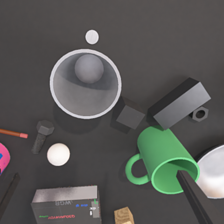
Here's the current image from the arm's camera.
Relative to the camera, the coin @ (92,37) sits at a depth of 247 millimeters.
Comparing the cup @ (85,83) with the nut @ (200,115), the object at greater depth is the nut.
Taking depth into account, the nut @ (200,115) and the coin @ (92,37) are 229 millimeters apart.
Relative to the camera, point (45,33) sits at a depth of 240 millimeters.
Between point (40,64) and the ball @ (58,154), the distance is 152 millimeters.
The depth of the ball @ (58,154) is 286 millimeters.
